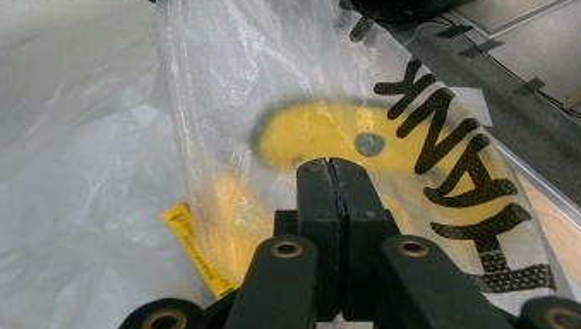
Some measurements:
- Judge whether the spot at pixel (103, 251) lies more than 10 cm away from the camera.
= yes
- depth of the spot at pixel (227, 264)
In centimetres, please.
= 16.1
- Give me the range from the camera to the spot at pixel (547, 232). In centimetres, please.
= 30.8
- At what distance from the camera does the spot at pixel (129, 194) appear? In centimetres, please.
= 30.9
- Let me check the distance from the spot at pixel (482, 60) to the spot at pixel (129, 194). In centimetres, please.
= 151.1
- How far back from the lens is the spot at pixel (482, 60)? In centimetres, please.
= 145.1
